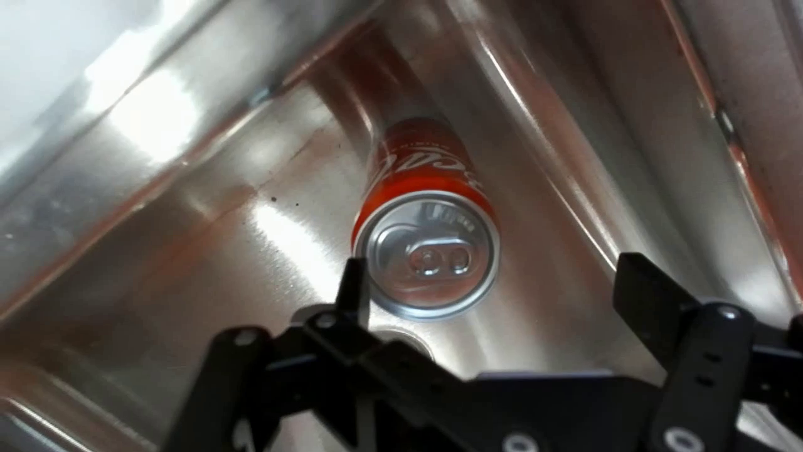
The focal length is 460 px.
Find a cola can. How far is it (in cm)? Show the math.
Position in the image: (425, 234)
Edge pixels: (352, 249), (485, 194)
Size in the image = sqrt((485 - 352)**2 + (249 - 194)**2) = 144 px
Real size ~ 5.1 cm
Depth = focal length * real size / size in the image = 460 * 5.1 / 144 = 16.3 cm
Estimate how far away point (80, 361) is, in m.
0.293
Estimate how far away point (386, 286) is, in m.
0.170
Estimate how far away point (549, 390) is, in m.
0.093
